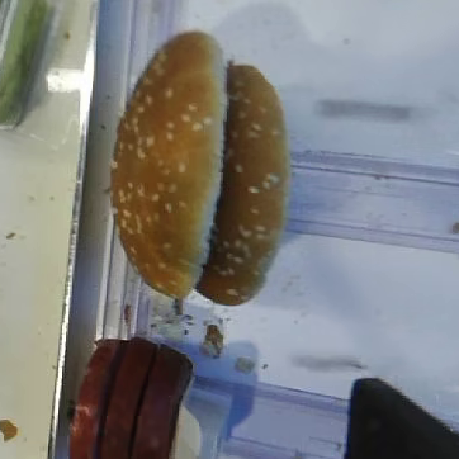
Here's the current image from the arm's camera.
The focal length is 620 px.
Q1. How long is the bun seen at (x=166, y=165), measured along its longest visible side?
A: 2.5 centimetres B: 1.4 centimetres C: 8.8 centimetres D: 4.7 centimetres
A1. C

